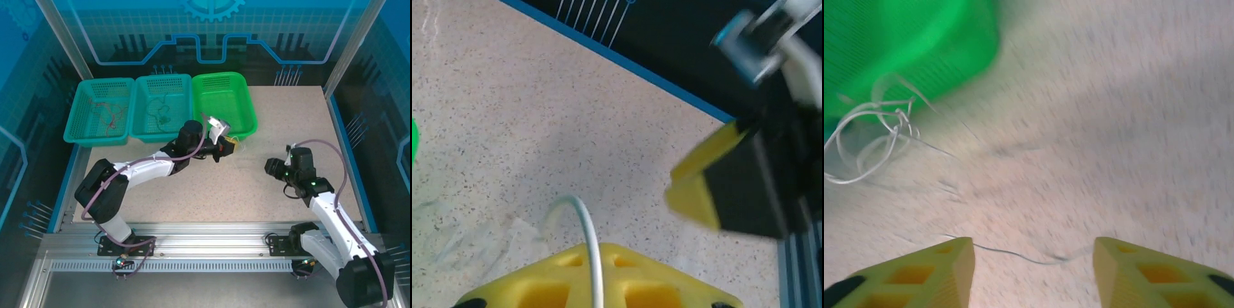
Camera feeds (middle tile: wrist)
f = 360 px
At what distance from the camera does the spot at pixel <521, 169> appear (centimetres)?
36.1 centimetres.
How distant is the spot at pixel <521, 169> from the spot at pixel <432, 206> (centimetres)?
9.3 centimetres.
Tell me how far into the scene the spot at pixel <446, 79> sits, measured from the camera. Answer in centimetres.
40.2 centimetres.
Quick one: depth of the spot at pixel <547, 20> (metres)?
0.612 metres.
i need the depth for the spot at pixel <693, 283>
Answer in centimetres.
7.2 centimetres.
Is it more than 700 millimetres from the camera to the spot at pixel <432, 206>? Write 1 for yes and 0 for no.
0
